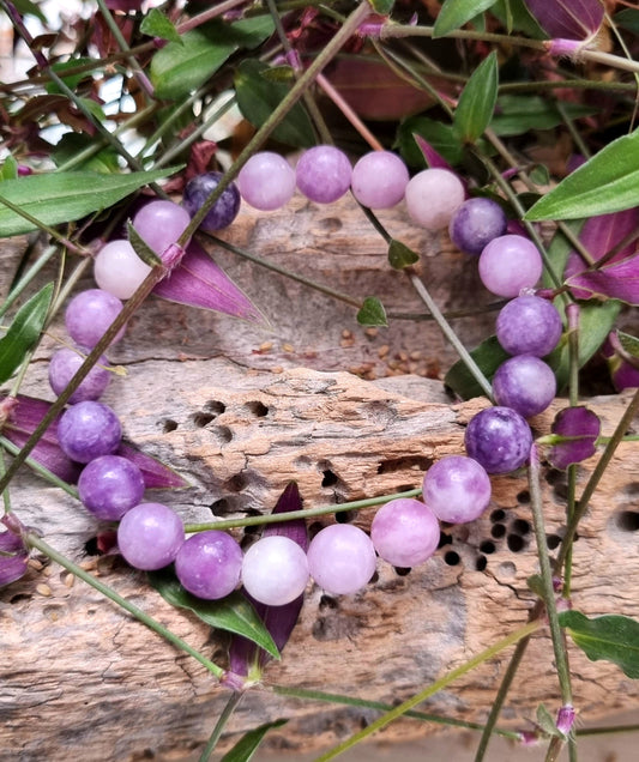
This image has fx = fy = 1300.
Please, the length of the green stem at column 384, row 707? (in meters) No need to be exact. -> 0.03 meters end to end.
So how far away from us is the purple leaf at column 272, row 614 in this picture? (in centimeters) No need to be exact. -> The depth is 16 centimeters.
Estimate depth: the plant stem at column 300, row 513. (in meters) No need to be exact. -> Estimated at 0.15 meters.
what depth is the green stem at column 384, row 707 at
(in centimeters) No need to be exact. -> It's about 15 centimeters away.
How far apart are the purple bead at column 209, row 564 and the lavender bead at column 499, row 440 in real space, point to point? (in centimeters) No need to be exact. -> My estimate is 4 centimeters.
